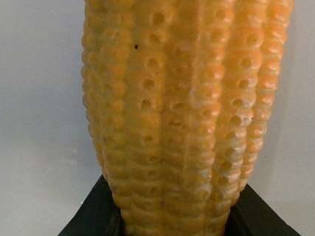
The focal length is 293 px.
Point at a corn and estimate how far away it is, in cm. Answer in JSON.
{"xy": [185, 77], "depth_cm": 5.8}
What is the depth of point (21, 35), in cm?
11.7
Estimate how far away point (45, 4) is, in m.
0.114
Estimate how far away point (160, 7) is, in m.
0.057
